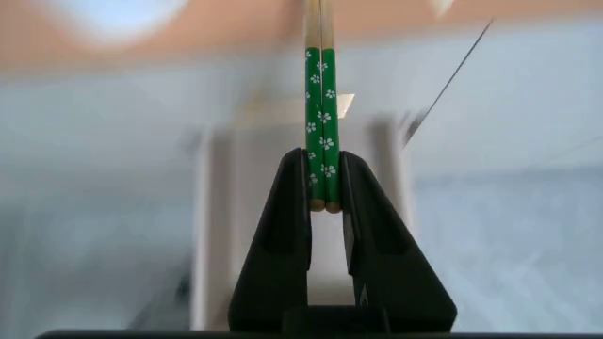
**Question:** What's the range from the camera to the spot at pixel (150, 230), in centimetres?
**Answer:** ~103.9 cm

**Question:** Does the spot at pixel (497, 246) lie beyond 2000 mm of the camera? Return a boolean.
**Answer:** false

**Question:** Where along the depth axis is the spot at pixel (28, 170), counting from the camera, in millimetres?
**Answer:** ~576 mm

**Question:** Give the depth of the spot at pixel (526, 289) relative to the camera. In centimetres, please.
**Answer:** ~87.4 cm

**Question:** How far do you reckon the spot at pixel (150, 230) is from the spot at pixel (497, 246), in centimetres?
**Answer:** ~110.0 cm

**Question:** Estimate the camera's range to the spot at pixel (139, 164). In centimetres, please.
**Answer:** ~55.9 cm

